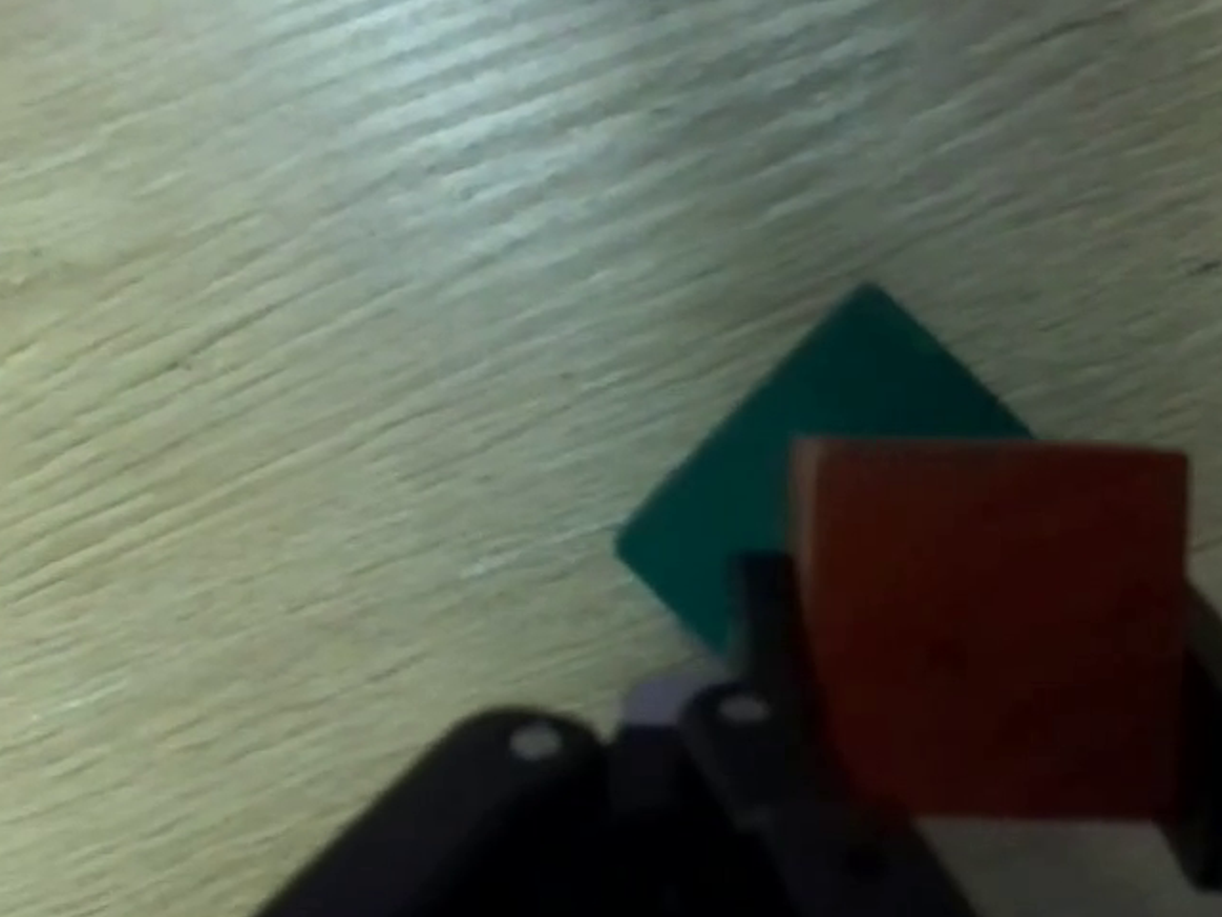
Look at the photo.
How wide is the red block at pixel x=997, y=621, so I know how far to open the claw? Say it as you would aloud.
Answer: Four centimetres
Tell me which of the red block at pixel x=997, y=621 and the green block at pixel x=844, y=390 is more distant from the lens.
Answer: The green block
